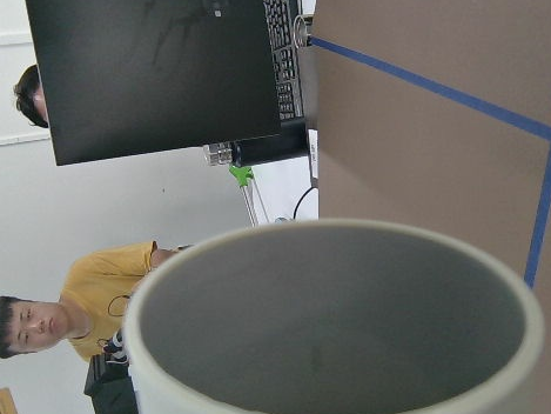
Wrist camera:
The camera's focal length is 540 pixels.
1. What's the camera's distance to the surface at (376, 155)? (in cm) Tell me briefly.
The estimated depth of the surface at (376, 155) from the camera is 61.6 cm.
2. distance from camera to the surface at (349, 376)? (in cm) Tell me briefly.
The surface at (349, 376) appears at a camera distance of 15.1 cm.
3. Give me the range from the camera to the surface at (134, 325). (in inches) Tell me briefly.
From the lens, the surface at (134, 325) is about 4.6 in away.
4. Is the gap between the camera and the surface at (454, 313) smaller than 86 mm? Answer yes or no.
no
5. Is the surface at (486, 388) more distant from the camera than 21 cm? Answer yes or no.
no
